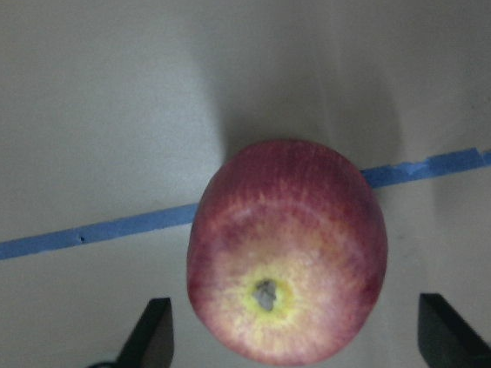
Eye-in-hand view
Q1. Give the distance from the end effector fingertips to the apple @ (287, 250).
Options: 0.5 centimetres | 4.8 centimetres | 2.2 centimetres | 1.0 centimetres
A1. 4.8 centimetres

